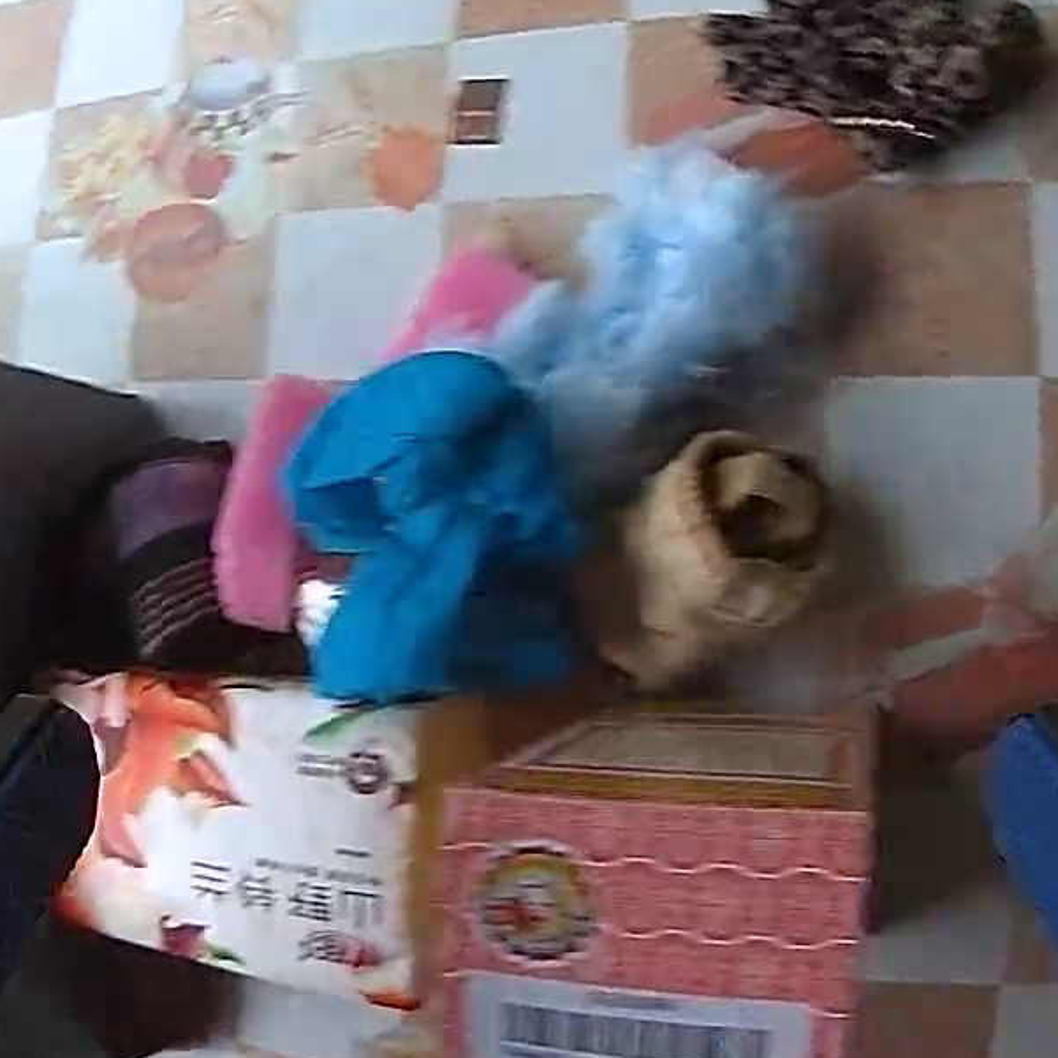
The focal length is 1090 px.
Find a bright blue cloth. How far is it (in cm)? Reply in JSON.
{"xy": [425, 474], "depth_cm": 27.5}
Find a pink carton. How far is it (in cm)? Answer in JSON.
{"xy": [650, 888], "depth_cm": 17.3}
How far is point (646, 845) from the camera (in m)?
0.17
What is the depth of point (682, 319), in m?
0.30
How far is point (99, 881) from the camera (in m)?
0.30
